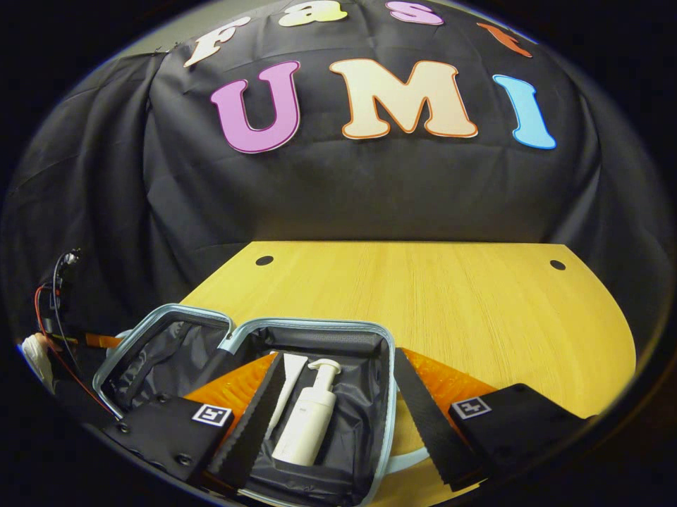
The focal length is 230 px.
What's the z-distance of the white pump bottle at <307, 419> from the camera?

The camera is 7.5 inches from the white pump bottle at <307, 419>.

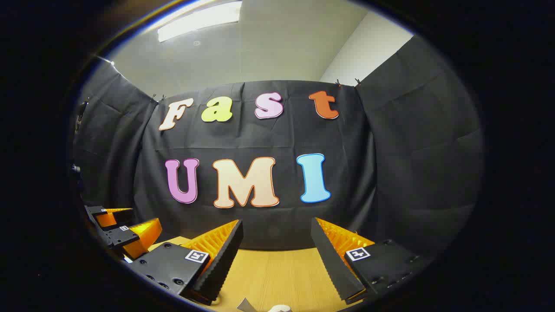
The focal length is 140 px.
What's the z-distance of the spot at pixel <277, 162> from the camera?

The camera is 32.3 inches from the spot at pixel <277, 162>.

